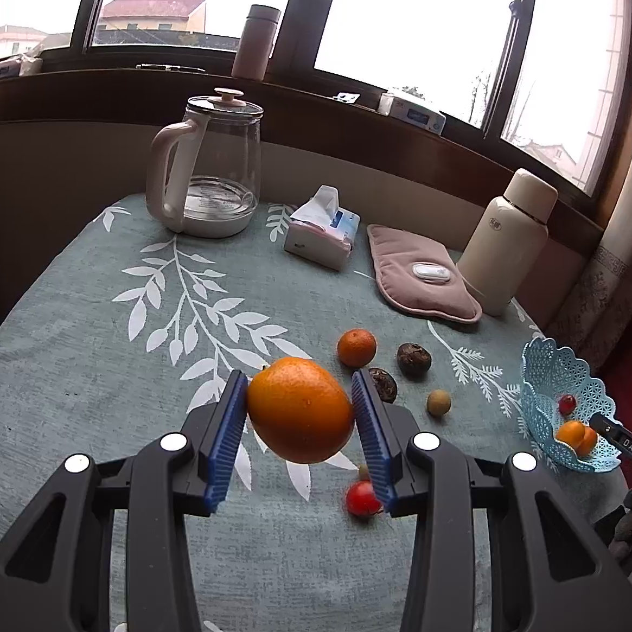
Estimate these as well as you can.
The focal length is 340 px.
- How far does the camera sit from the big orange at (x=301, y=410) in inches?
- 4.1 in.
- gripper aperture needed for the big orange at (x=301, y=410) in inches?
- 1.3 in.
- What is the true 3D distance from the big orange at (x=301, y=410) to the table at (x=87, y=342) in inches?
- 9.7 in.
